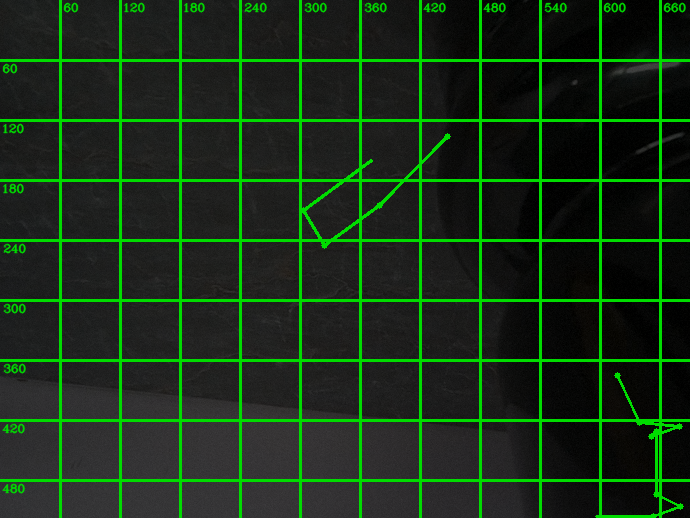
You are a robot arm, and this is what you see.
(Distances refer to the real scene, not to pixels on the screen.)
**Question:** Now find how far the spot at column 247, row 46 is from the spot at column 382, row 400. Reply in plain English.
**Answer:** 28.3 cm or so.

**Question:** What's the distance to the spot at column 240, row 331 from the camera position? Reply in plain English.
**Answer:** Roughly 33.7 cm from the viewpoint.

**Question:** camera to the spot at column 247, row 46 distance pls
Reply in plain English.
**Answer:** Close to 19.7 cm.

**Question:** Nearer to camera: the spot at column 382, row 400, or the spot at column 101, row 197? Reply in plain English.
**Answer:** That would be the spot at column 101, row 197.

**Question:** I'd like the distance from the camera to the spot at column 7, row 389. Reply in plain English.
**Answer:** I'd estimate 42.6 cm.

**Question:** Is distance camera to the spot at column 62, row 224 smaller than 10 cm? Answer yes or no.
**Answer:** no

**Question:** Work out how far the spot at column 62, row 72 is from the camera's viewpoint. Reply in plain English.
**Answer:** The spot at column 62, row 72 sits about 21.2 cm away.

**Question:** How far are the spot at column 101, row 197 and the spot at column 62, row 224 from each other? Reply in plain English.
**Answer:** The distance is about 3.3 cm.

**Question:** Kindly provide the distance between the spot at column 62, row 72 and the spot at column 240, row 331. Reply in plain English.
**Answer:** Roughly 18.1 cm in a straight line.

